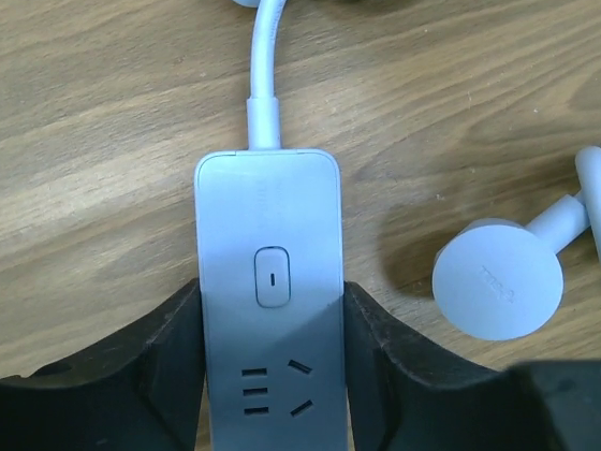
**Question:** i need the depth for pixel (583, 249)
Give it in inches. No need to be exact.
**Answer:** 7 inches

**Question:** how about pixel (64, 280), is it farther than 2.3 inches from the camera
**Answer:** yes

**Question:** depth of pixel (104, 11)
Give it in inches. No need to be exact.
**Answer:** 6 inches

**Question:** What's the camera's distance to pixel (475, 140) in inches? No need to be exact.
**Answer:** 6 inches

**Question:** how far is pixel (12, 2) from pixel (213, 99) in real life
Give it in inches. No need to be exact.
**Answer:** 3 inches

**Question:** From where this photo was taken, how far away is pixel (12, 2) in inches? No need to be exact.
**Answer:** 5 inches

**Question:** How far away does pixel (404, 199) sit from the point where this was shot in inches? No need to be exact.
**Answer:** 6 inches

**Question:** Measure how far pixel (64, 280) and pixel (583, 249) are from each other. Give it in inches. No need to be exact.
**Answer:** 8 inches

